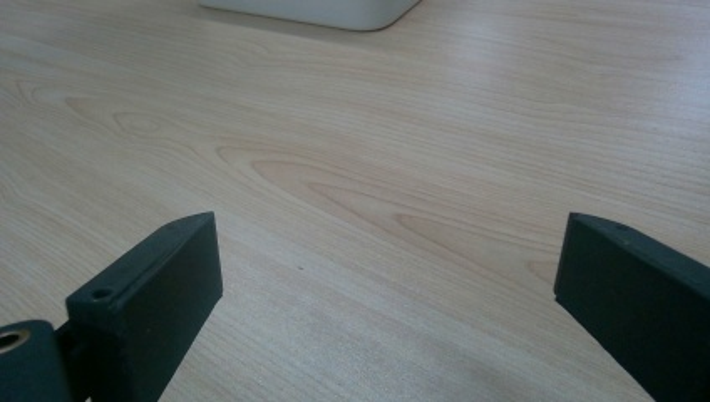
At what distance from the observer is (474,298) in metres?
0.14

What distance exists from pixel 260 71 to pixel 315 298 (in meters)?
0.20

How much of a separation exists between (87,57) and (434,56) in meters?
0.31

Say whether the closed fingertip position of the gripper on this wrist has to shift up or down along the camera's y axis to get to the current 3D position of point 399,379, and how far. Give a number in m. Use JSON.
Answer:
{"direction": "down", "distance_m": 0.053}

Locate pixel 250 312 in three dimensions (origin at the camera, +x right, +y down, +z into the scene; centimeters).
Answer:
(-4.1, 4.4, 14.2)

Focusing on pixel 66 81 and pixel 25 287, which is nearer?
pixel 25 287

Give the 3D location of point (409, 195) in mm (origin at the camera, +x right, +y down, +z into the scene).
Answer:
(27, -3, 180)

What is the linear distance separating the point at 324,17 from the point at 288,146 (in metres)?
0.17

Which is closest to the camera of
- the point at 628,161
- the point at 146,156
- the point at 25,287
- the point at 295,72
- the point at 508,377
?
the point at 508,377

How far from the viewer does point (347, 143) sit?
0.21 m

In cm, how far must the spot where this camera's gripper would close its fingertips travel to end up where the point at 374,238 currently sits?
5.2

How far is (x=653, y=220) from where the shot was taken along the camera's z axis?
0.524 feet

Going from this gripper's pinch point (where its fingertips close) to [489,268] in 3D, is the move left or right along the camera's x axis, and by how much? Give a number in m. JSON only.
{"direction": "right", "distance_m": 0.046}

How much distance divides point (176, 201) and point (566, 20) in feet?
1.11

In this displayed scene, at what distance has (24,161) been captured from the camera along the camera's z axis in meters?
0.22

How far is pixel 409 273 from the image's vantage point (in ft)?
0.49

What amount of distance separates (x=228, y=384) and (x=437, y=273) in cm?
8.7

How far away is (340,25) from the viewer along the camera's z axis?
1.055 feet

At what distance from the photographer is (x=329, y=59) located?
0.29 m

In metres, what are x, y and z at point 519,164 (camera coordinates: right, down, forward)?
(0.087, -0.019, 0.190)

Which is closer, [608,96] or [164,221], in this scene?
[164,221]

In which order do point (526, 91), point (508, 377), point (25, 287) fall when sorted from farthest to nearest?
1. point (526, 91)
2. point (25, 287)
3. point (508, 377)

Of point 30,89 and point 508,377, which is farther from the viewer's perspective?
point 30,89

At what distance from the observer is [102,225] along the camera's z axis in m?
0.18

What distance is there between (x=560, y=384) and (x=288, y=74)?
0.25 metres

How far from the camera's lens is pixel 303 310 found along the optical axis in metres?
0.14

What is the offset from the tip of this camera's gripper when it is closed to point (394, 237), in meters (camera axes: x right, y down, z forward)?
(0.009, 0.010, 0.051)
